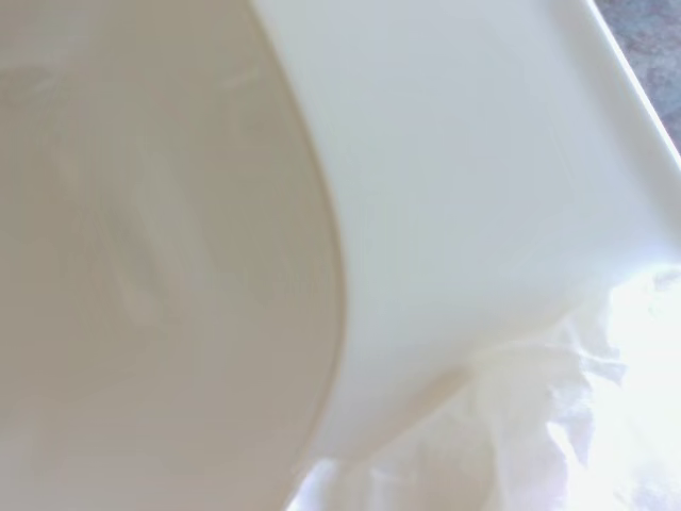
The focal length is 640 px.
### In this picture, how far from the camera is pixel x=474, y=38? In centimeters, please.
About 24.9cm from the camera.

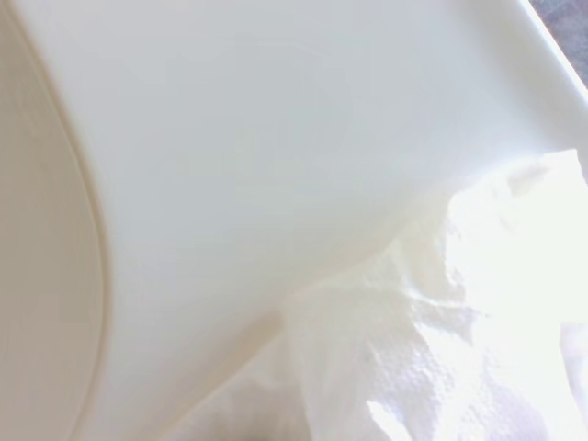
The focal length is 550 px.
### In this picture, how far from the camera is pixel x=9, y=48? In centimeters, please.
About 14.7cm from the camera.

